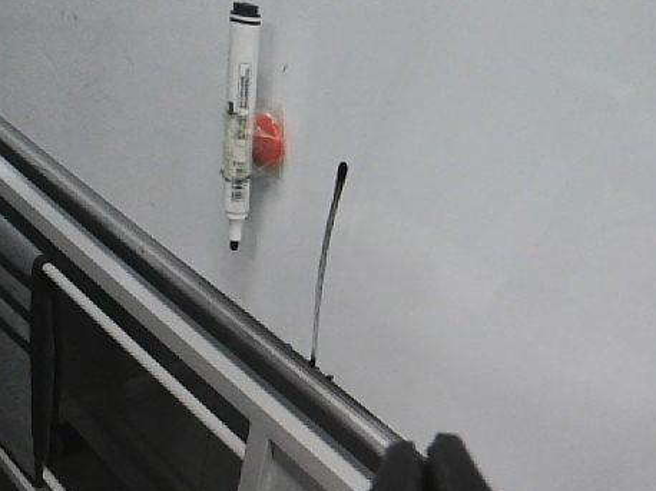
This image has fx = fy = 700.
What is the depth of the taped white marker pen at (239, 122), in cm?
39.0
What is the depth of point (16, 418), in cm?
75.4
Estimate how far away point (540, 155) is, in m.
0.297
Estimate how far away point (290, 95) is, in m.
0.382
